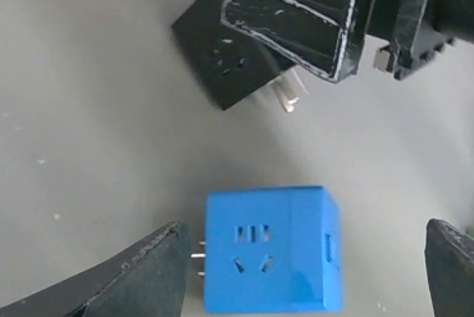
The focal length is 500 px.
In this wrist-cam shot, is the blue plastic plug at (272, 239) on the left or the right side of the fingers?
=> left
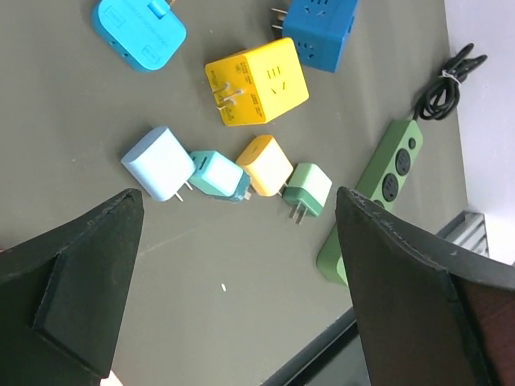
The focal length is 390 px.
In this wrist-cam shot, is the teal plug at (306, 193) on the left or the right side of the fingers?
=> right
